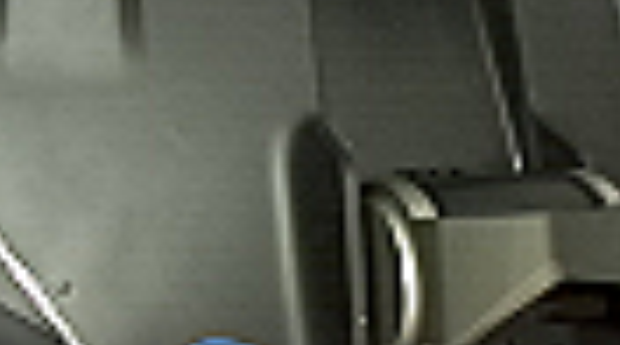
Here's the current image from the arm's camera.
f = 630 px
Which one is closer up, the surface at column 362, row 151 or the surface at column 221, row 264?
the surface at column 221, row 264

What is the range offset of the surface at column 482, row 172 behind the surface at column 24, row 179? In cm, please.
~14.1cm

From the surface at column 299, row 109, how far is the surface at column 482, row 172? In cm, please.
~17.4cm

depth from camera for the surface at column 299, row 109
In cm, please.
~45.4cm

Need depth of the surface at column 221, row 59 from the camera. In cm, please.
~44.6cm

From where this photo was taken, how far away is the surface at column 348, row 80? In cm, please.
~51.2cm

